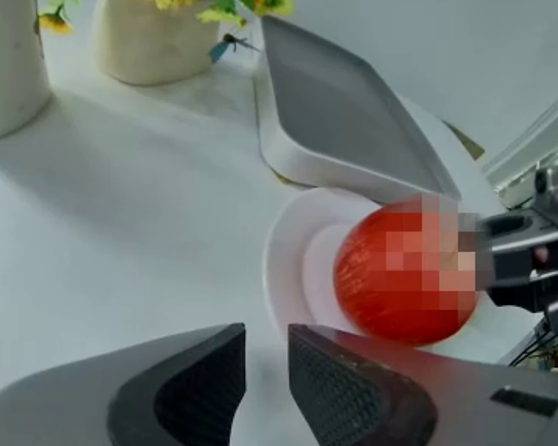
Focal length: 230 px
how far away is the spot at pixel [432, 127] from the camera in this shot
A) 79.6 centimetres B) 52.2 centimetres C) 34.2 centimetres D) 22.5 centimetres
B)

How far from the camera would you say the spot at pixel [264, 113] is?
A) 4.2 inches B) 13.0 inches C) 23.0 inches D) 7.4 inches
D)

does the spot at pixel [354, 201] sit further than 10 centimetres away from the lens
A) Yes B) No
A)

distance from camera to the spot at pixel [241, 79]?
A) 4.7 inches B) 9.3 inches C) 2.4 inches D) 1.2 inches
B)

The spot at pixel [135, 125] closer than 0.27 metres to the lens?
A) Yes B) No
A)

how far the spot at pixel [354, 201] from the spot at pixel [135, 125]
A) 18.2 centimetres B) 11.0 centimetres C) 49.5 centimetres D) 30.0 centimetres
A)

